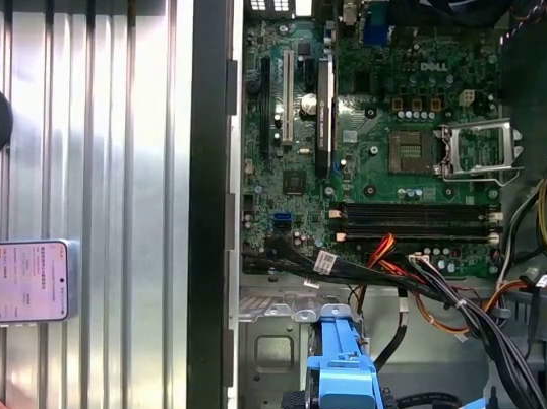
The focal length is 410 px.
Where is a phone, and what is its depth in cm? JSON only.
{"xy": [25, 281], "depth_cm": 37.5}
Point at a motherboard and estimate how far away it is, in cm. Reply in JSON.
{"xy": [397, 133], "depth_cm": 38.1}
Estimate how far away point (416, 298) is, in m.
0.349
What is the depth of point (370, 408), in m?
0.125
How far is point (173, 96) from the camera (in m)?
0.392
